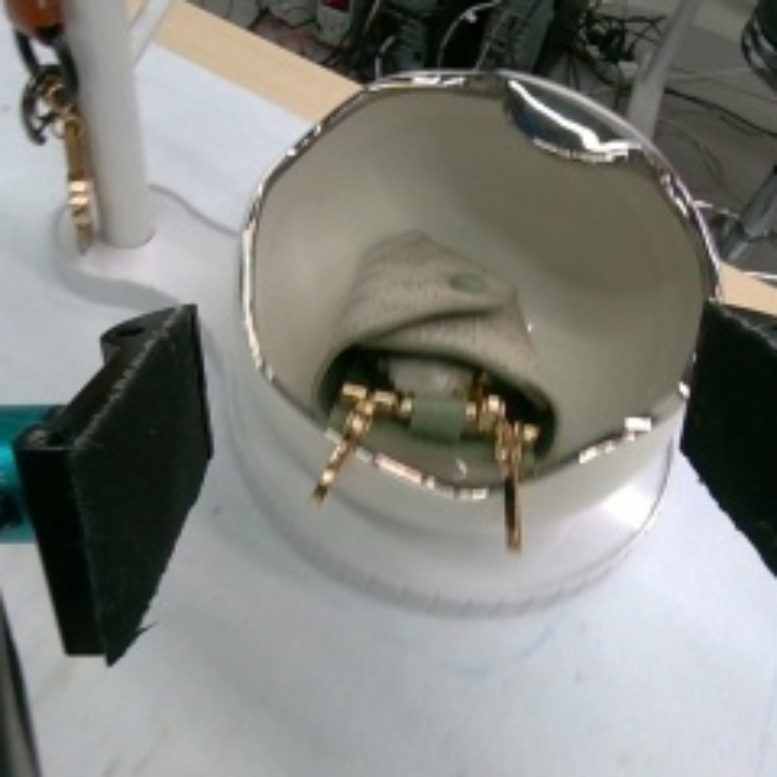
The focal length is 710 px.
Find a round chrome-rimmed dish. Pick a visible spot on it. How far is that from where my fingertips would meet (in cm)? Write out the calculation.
Where the fingertips would meet: pixel (446, 428), depth ≈ 11.2 cm
Round chrome-rimmed dish: pixel (484, 160), depth ≈ 22.3 cm
Forward = object depth - fingertip depth = 22.3 - 11.2 = 11.1 cm
Right of the fingertips ≈ 2.1 cm
Down from the fingertips ≈ -7.9 cm
Straight-line distance = sqrt(forward^2 + right^2 + down^2) = sqrt(11.1^2 + 2.1^2 + (-7.9)^2) = 13.8 cm
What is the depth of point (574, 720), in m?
0.208
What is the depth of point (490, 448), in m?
0.171
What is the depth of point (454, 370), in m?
0.171
